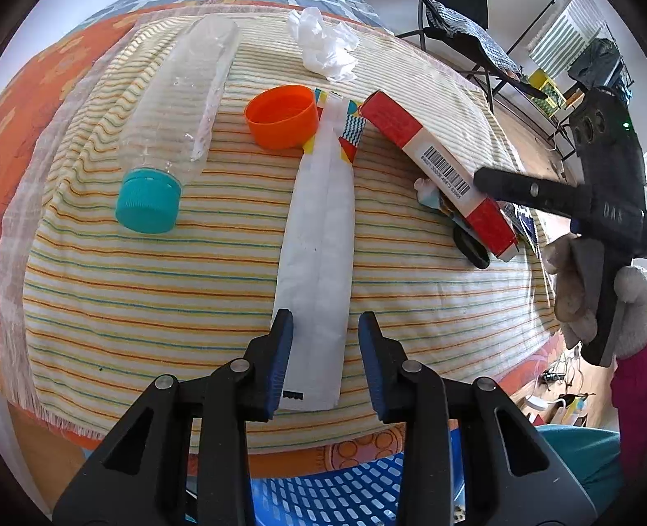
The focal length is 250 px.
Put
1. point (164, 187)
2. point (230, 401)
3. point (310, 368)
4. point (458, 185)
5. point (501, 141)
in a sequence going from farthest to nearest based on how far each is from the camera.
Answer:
point (501, 141) → point (458, 185) → point (310, 368) → point (164, 187) → point (230, 401)

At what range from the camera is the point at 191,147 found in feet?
0.34

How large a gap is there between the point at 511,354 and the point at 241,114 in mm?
302

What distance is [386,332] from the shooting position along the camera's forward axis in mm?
141

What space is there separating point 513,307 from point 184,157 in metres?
0.28

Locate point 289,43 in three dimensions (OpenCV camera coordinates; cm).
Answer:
(-3.9, -24.4, 20.2)

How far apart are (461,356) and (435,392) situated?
0.12m

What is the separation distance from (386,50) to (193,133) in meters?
0.33

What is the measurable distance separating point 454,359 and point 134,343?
0.20 metres

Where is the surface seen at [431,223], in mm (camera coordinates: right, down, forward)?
(80, -29, 174)

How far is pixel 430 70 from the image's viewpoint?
291 mm

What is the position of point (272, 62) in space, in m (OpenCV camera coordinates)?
(-0.048, -0.188, 0.181)

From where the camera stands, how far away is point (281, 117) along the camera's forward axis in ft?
0.49

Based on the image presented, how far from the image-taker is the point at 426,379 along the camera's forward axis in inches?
2.73

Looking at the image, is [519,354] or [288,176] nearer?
[288,176]

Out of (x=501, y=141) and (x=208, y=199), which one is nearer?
(x=208, y=199)

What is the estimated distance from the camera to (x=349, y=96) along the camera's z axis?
0.19 metres

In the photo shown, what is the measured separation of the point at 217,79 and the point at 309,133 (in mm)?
73

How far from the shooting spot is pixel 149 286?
0.11m

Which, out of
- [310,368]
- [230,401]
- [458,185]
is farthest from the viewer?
[458,185]

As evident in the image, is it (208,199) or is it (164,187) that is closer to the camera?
(164,187)

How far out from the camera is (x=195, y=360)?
10.6 cm

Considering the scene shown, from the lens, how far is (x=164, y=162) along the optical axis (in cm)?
9.3
